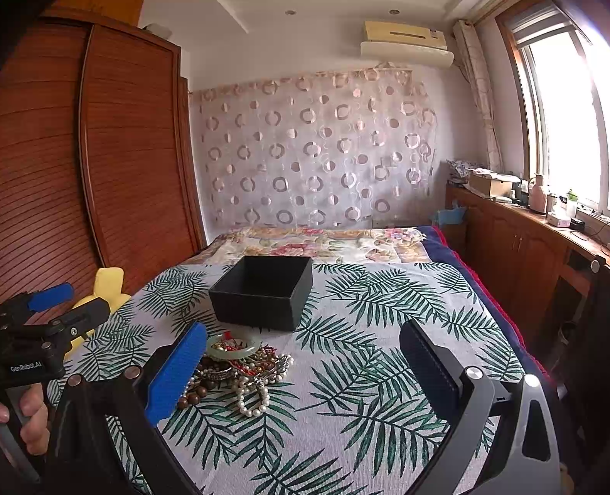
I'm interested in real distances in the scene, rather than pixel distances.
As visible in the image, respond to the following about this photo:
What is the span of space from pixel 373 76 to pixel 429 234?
4.982 feet

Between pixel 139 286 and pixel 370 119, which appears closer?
pixel 139 286

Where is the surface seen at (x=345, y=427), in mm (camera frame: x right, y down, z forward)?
(39, 168, 172)

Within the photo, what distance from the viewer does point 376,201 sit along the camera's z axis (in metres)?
2.13

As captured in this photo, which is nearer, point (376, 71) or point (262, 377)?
point (262, 377)

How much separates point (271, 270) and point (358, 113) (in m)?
1.97

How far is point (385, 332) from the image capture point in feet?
0.96

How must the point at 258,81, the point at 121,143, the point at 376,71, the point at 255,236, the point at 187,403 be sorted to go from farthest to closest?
1. the point at 258,81
2. the point at 376,71
3. the point at 255,236
4. the point at 121,143
5. the point at 187,403

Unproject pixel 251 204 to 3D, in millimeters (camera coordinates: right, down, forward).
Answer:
(-526, -431, 2300)

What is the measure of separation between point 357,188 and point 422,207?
656mm

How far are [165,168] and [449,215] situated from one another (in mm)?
2014

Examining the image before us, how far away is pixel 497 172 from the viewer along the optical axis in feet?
4.79

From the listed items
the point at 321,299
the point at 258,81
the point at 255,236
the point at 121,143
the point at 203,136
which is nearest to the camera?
the point at 321,299

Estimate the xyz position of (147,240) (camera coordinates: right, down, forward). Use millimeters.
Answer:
(-799, -45, 1013)

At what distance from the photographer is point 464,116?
1663 mm

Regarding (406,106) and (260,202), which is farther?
(260,202)

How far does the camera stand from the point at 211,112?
198.2 cm

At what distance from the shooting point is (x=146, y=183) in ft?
3.24

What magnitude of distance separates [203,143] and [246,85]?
2.392ft

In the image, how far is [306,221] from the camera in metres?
2.30

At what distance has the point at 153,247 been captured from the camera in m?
1.06

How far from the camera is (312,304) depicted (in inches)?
14.54

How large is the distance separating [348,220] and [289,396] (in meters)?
2.12
